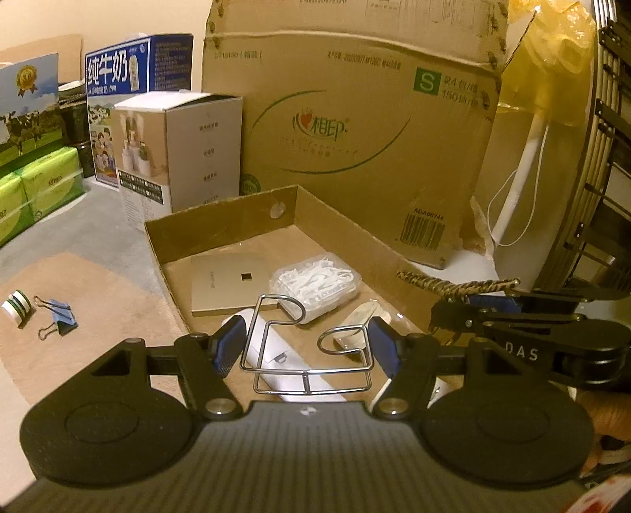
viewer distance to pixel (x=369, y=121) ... 12 in
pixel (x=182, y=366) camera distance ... 3 in
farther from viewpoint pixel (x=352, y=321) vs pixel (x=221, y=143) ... pixel (x=221, y=143)
